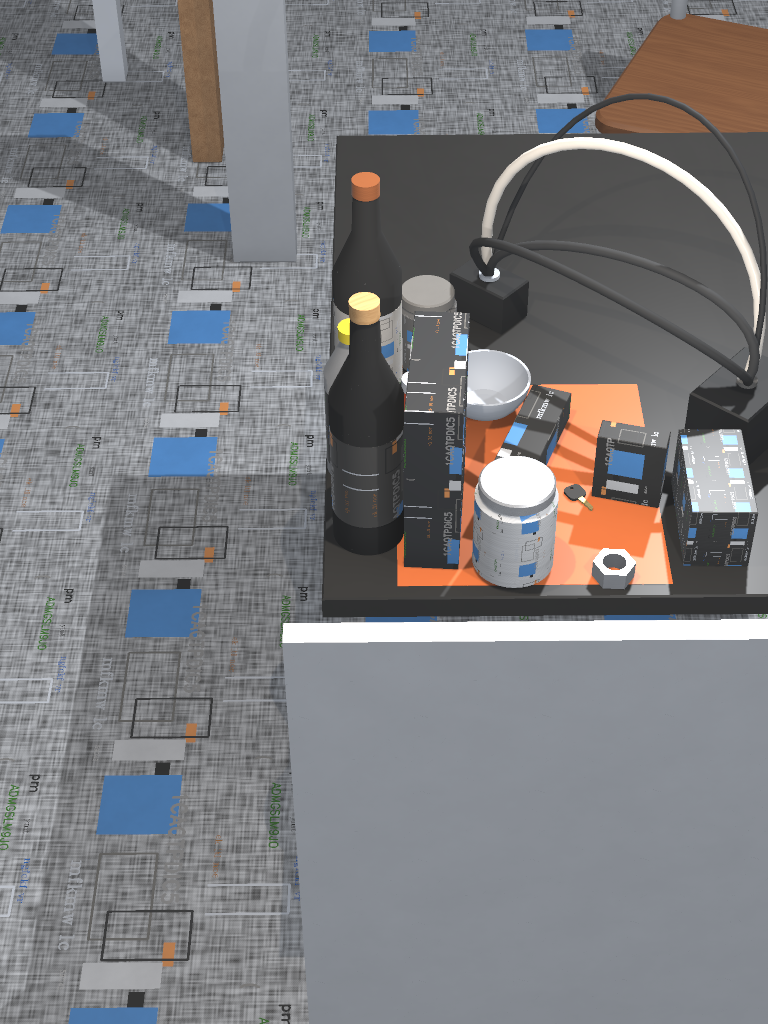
Let me check the distance from the spot at pixel x=521, y=498 to the nut at x=613, y=561. Answer in a sentence. The direct distance between the spot at pixel x=521, y=498 and the nut at x=613, y=561 works out to 0.15 m.
The bowl at x=495, y=384 is how far from the camera? Answer in a sentence. From the lens, the bowl at x=495, y=384 is about 1.99 m away.
depth from camera for the nut at x=613, y=561
Answer in a sentence. Along the camera's viewing axis, the nut at x=613, y=561 is 1.78 m out.
